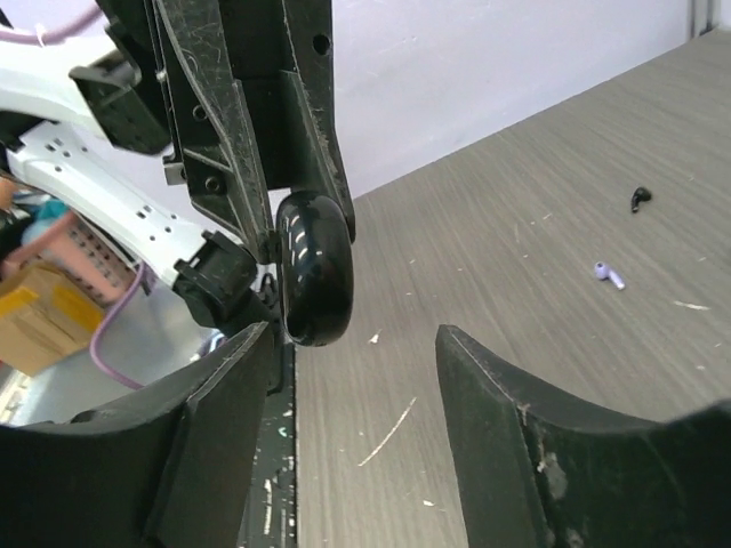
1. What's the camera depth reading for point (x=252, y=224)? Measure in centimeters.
It's roughly 14.4 cm from the lens.
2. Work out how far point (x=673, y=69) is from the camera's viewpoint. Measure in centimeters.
62.1 cm, roughly.
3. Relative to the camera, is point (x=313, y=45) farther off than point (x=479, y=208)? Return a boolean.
False
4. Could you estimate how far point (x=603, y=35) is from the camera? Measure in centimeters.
Looks like 68.7 cm.
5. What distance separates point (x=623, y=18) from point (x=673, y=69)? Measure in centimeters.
Best guess: 12.2 cm.
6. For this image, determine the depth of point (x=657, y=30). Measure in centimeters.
Depth: 69.1 cm.
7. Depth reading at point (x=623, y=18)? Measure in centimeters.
Around 67.6 cm.
